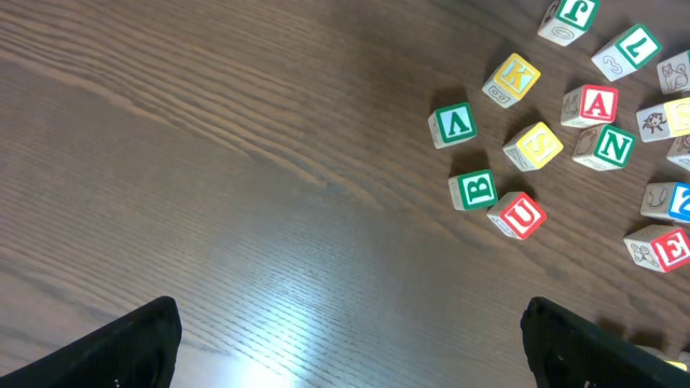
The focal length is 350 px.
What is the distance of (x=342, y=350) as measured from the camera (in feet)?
1.076

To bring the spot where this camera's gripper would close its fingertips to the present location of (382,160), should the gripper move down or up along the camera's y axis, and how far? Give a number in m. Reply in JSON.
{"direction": "up", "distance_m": 0.066}

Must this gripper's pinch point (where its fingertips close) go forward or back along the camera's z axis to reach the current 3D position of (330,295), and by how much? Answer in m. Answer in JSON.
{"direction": "forward", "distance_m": 0.234}

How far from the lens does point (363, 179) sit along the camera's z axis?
1.082 feet

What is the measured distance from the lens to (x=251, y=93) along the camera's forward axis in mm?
334

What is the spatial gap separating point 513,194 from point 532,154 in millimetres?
37

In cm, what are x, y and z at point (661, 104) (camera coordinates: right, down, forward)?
(29.1, -8.4, 32.2)

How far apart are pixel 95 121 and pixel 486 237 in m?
0.392

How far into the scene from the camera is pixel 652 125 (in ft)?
1.014

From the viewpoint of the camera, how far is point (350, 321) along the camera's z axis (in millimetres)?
328

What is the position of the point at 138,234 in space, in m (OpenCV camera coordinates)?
(-0.201, 0.038, 0.334)

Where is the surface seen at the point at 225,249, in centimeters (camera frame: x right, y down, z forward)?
(-11.6, 5.2, 33.2)

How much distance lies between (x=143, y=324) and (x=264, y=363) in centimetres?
28.3

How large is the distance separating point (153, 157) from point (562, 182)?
388 millimetres

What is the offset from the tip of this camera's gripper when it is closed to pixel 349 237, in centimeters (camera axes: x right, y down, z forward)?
(0.3, 0.7, 23.4)

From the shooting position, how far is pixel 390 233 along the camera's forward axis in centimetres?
32.8

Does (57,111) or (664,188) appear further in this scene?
(57,111)

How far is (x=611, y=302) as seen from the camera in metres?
0.322

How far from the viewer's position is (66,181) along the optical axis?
0.337m

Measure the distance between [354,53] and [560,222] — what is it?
0.820 ft

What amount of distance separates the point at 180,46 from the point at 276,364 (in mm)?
318

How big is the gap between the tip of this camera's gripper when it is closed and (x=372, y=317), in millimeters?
248

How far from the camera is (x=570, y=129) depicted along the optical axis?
32.5 centimetres

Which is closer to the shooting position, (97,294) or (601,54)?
(601,54)
